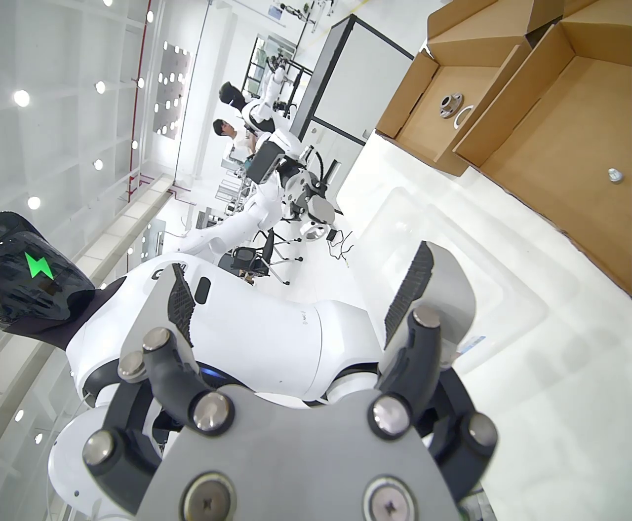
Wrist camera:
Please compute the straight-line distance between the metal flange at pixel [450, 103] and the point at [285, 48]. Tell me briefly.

Straight line: 559 centimeters.

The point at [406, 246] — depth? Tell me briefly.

It's about 51 centimeters away.

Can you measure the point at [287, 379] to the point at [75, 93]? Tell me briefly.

About 565 centimeters.

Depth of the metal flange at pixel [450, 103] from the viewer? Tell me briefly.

Roughly 48 centimeters from the viewpoint.

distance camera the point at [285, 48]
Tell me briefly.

Depth: 455 centimeters.

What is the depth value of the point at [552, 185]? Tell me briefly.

I'd estimate 29 centimeters.

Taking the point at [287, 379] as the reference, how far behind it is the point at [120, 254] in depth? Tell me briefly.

Around 466 centimeters, I think.

